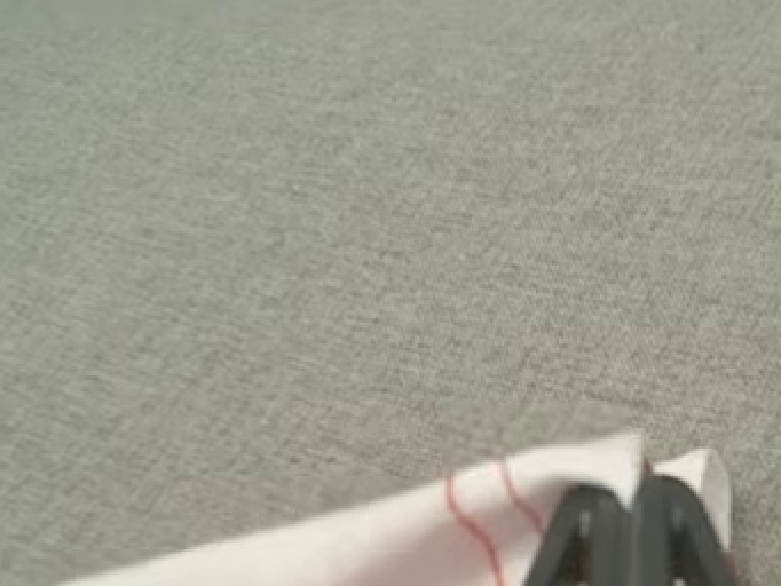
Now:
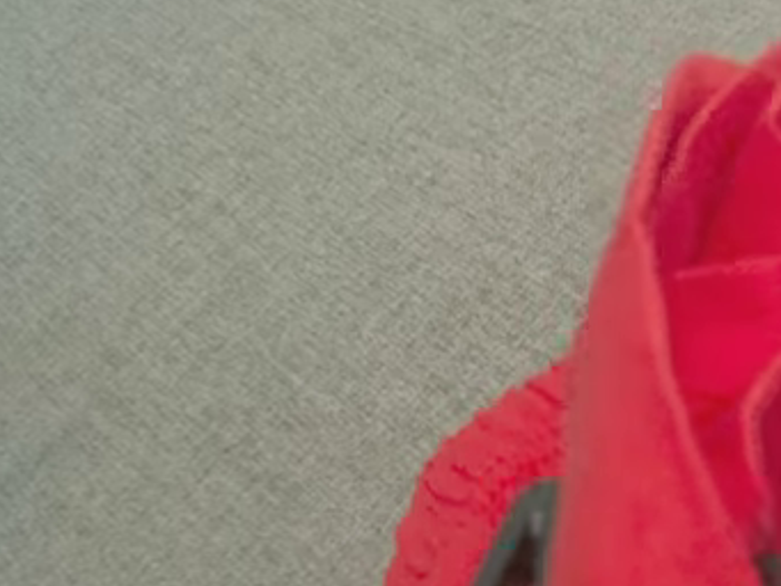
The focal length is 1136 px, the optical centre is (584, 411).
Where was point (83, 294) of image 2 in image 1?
out of view
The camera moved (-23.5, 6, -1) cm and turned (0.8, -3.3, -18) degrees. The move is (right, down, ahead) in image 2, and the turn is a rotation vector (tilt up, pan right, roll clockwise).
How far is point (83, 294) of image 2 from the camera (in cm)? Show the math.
Same point in image 1: out of view, so can't triangulate
Depth ≈ 23.6 cm
